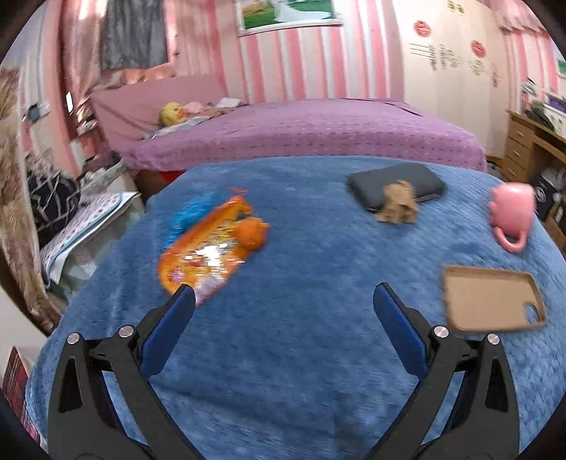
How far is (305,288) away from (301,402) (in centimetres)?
10.1

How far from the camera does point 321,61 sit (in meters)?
2.135

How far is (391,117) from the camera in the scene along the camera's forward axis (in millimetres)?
936

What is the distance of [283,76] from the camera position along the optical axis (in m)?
2.350

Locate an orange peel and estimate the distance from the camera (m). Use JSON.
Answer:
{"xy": [253, 232], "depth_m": 0.230}

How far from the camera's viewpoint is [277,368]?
131mm

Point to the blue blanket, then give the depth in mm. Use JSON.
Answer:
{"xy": [301, 276], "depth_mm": 201}

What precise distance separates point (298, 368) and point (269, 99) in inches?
119.06

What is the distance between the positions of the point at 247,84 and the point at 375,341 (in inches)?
122.97

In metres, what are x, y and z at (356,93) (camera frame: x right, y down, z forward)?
(0.928, -1.662, 2.300)

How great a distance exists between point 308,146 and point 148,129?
139.6 cm

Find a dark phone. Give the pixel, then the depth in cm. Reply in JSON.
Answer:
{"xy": [374, 184], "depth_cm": 28.8}

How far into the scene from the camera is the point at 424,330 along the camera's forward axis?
6.4 centimetres

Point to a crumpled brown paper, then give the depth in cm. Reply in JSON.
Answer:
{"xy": [397, 207], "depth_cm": 22.5}

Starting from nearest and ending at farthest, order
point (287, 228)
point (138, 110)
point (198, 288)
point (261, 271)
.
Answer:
point (198, 288), point (261, 271), point (287, 228), point (138, 110)

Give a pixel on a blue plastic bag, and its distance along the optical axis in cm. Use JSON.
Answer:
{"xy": [187, 216], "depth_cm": 22.4}

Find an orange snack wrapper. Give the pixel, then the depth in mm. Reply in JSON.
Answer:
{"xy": [209, 255], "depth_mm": 216}

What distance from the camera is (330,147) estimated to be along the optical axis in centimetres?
87.5

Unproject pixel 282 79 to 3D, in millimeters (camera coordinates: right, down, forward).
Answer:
(-3, -1888, 2375)

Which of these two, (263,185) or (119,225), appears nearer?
(263,185)

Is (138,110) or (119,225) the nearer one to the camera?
(119,225)

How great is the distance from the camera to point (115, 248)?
0.256m

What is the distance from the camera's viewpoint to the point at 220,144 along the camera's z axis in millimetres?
967
